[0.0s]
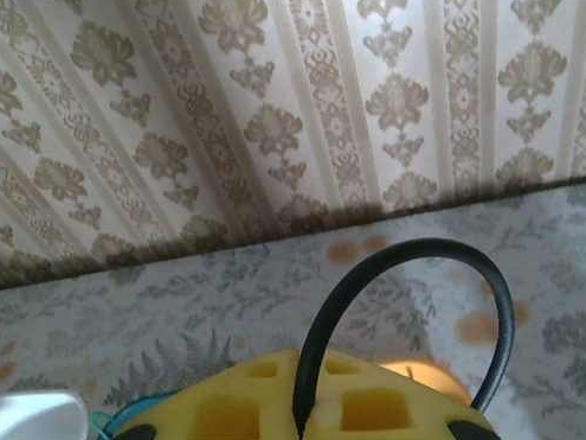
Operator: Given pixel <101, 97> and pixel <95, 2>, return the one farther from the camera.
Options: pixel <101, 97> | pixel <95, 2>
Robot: pixel <101, 97>
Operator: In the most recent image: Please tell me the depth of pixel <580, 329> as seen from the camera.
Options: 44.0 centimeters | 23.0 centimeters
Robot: 44.0 centimeters
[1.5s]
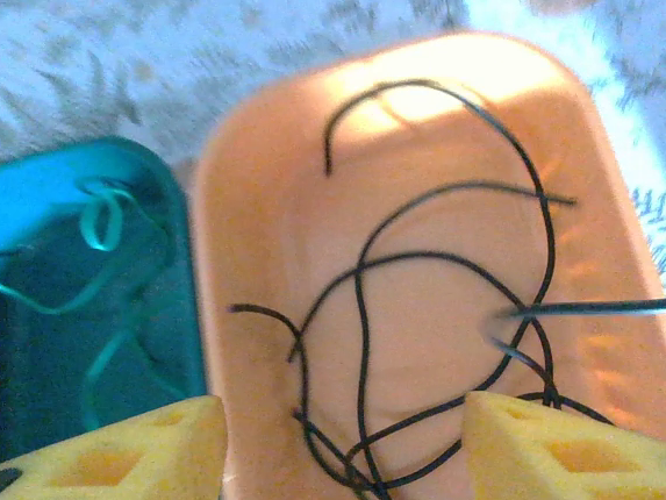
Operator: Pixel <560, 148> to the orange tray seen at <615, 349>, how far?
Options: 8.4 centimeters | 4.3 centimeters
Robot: 8.4 centimeters
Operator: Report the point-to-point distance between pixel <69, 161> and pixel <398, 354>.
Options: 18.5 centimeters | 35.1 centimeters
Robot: 18.5 centimeters
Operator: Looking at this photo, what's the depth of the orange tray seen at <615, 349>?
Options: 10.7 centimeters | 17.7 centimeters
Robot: 17.7 centimeters
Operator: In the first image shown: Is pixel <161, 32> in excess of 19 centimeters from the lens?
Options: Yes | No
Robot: Yes
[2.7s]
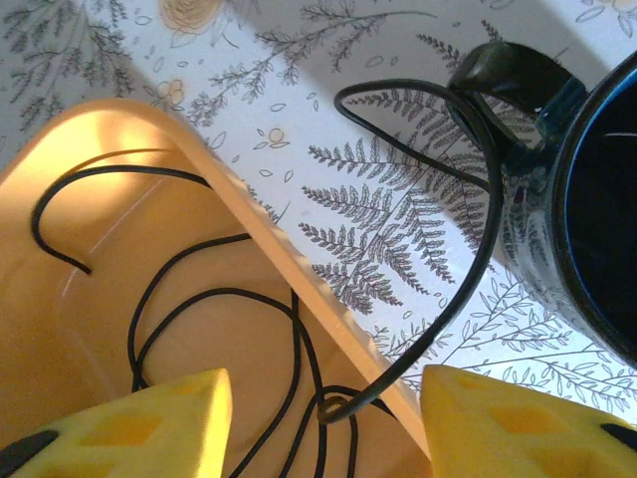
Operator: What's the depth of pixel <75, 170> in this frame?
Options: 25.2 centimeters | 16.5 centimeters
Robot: 16.5 centimeters
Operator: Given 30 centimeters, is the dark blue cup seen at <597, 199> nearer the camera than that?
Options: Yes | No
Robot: Yes
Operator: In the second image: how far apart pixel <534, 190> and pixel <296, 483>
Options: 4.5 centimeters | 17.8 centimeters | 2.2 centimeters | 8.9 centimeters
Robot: 17.8 centimeters
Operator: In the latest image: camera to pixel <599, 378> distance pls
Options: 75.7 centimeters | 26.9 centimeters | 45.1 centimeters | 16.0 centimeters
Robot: 16.0 centimeters
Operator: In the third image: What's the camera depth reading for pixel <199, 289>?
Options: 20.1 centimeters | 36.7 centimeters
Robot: 20.1 centimeters
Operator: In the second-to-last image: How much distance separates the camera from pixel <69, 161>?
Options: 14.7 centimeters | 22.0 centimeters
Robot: 22.0 centimeters
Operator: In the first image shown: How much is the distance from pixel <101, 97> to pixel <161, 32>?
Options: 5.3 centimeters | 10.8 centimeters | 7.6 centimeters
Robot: 10.8 centimeters
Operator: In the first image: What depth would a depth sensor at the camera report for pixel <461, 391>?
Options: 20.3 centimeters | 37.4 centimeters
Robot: 37.4 centimeters
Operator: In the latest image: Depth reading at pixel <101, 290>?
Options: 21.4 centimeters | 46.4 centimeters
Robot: 21.4 centimeters
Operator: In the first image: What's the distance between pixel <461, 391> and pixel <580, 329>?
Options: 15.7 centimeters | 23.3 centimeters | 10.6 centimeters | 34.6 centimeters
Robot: 15.7 centimeters
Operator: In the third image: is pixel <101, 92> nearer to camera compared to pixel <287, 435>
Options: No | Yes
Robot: No
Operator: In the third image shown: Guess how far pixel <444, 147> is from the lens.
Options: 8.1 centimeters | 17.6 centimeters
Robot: 17.6 centimeters
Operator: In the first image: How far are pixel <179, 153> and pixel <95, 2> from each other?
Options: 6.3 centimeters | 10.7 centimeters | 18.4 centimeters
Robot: 18.4 centimeters
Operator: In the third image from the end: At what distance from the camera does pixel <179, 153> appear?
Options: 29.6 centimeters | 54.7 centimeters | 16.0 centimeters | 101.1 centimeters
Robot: 54.7 centimeters
